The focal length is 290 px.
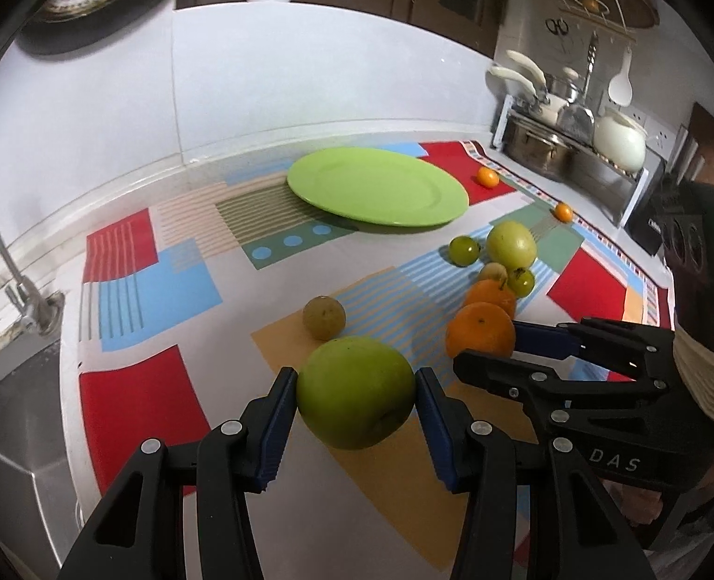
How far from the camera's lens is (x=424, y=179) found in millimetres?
361

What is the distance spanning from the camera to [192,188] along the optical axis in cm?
29.2

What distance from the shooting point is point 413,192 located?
1.105 feet

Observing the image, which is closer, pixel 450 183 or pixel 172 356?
pixel 172 356

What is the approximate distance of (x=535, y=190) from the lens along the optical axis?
0.459 meters

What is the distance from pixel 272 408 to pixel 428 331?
13.4cm

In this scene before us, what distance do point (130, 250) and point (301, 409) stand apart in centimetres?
25.4

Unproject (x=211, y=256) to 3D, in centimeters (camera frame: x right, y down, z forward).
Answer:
(-12.8, -3.1, 22.8)

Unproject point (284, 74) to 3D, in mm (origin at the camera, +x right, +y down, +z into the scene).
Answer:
(-91, -275, 280)

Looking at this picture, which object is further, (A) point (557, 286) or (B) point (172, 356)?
(A) point (557, 286)

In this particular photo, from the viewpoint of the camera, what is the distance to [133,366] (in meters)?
0.143

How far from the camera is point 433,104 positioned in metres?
0.460

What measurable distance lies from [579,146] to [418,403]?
2.320 ft

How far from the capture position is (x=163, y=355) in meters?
0.156

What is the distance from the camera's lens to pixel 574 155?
51.2 centimetres

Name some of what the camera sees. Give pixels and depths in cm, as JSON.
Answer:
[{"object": "green apple", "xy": [357, 392], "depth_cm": 9.4}]

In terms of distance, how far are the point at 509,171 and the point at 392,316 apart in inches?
19.97

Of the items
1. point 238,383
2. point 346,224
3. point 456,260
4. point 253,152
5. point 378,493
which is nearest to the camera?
point 378,493
